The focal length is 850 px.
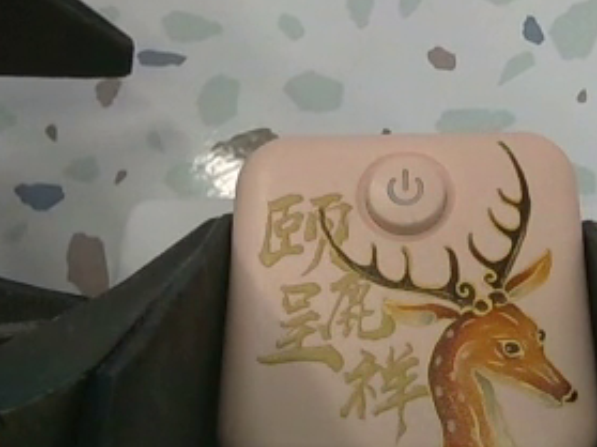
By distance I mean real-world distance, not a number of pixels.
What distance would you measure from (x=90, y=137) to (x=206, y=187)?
1.69 inches

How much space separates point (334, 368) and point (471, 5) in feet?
0.598

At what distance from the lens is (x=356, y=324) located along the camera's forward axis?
127 mm

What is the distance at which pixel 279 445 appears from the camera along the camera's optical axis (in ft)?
0.400

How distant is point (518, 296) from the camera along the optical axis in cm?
12.5

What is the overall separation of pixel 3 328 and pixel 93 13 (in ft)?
0.345

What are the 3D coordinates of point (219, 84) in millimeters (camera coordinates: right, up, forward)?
(-25, 45, 277)

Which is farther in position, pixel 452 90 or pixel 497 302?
pixel 452 90

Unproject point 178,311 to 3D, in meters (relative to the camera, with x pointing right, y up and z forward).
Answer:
(-0.015, -0.011, 0.115)

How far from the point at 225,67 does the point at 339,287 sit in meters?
0.164

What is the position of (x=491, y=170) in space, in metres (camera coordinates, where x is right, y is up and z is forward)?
(0.031, 0.009, 0.133)

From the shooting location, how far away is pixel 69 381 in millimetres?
85

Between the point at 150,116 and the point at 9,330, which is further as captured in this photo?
the point at 150,116

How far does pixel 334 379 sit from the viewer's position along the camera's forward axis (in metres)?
0.124

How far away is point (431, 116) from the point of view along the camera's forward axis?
10.23 inches

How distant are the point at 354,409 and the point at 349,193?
0.033 meters

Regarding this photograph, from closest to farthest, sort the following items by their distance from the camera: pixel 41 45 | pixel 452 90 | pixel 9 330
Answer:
1. pixel 9 330
2. pixel 41 45
3. pixel 452 90

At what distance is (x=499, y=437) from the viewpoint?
118 mm

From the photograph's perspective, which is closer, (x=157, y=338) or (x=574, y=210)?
(x=157, y=338)

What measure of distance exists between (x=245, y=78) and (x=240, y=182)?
0.141 meters

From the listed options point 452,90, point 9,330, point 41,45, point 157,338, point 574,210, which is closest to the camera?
point 157,338

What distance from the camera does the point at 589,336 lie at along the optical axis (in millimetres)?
123

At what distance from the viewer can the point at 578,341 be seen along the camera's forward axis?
12.2cm
